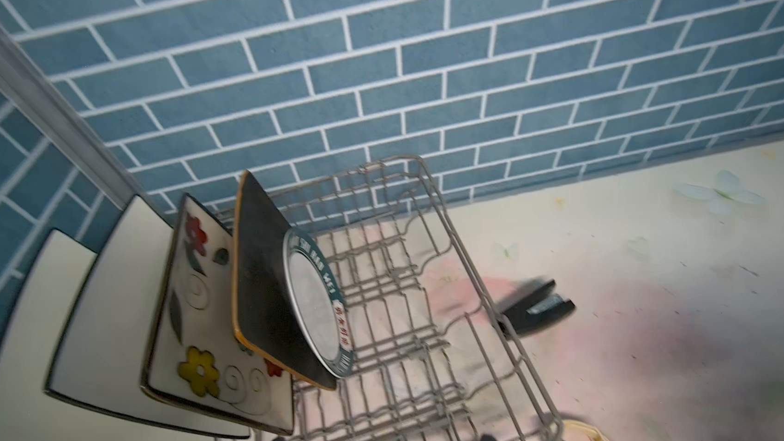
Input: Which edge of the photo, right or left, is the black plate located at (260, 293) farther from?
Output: right
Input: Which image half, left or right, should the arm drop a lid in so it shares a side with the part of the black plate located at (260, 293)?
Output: left
